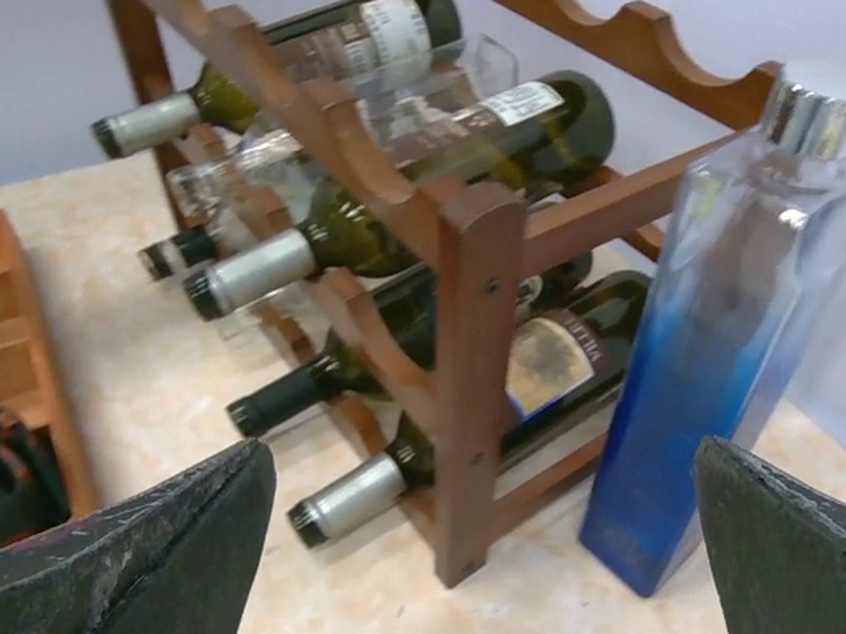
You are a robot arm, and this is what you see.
Projected onto the approach axis, the distance from the fingertips to the bottle at x=773, y=204 comes to 0.119 metres.
The bottle at x=773, y=204 lies to the gripper's right.
The TCP must translate sideways to align with the silver cap at x=820, y=101, by 0.107 metres to the right.
The distance from the camera to the silver cap at x=820, y=101 is 0.227 metres.
